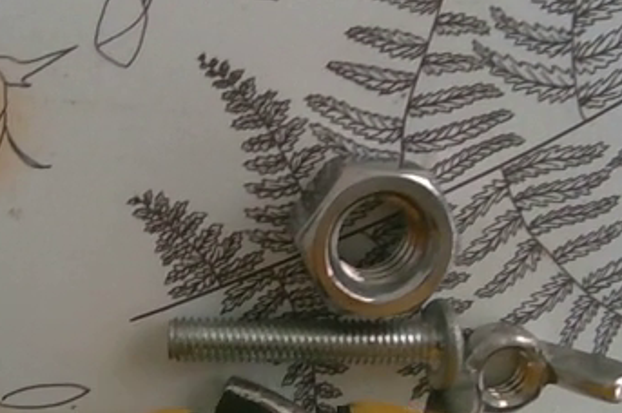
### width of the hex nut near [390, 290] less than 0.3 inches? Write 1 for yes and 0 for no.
0

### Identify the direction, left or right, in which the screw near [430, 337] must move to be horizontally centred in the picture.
left

